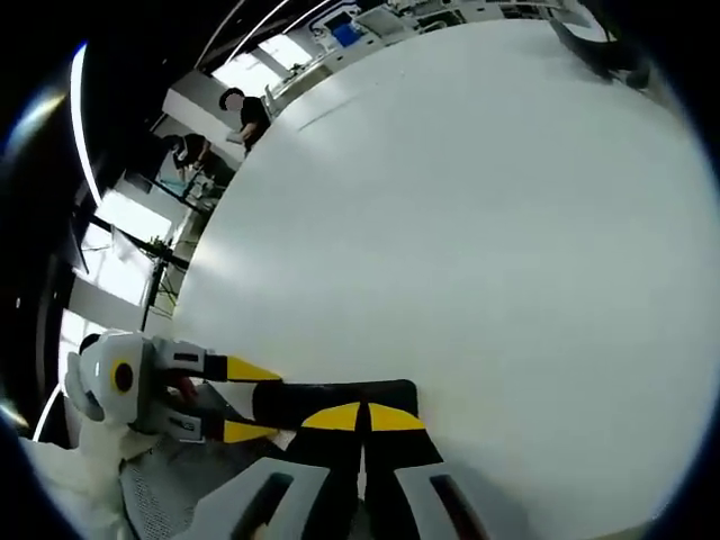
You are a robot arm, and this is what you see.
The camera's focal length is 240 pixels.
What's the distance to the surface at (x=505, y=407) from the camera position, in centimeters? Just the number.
9.3
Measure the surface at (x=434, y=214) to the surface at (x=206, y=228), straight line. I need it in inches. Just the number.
33.1
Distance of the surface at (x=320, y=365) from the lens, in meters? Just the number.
0.175
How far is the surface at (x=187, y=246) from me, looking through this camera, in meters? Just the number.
1.547
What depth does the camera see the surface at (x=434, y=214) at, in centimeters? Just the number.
16.4
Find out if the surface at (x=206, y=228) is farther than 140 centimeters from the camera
No
